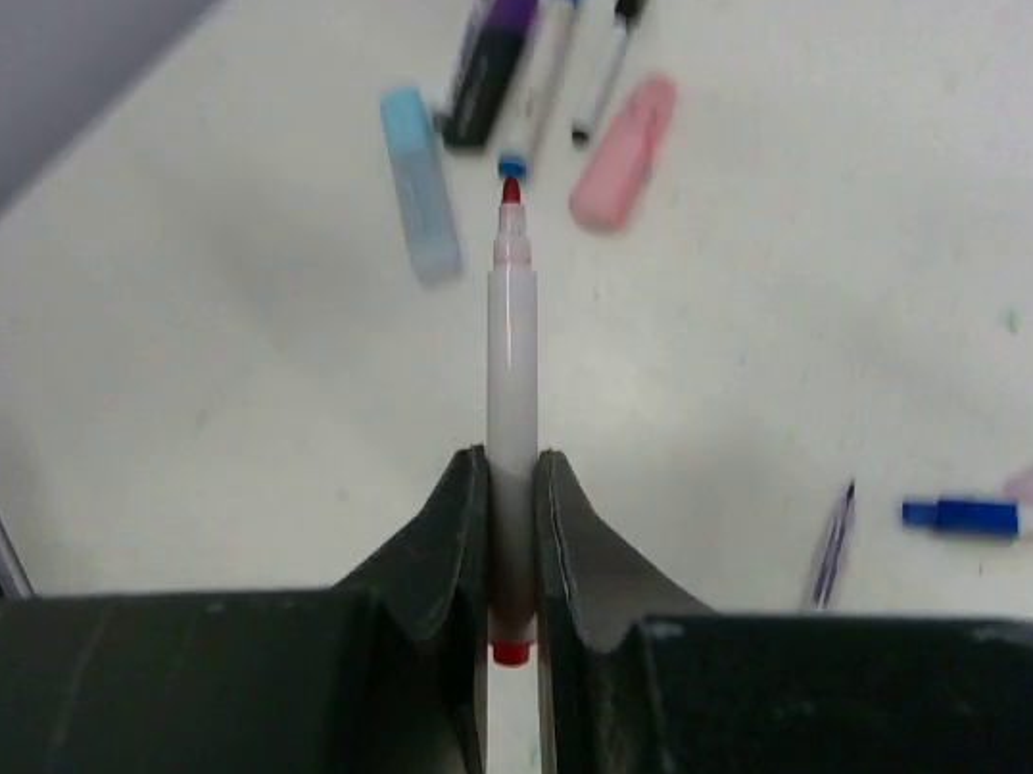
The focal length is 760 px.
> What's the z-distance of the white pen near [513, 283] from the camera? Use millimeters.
Approximately 146 mm.
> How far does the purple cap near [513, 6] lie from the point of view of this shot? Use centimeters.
Estimated at 40.8 cm.
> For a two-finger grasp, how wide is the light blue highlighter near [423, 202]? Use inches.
1.0 in
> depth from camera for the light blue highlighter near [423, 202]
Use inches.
Roughly 14.7 in from the viewpoint.
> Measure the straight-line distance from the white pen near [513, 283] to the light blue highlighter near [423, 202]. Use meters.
About 0.240 m apart.
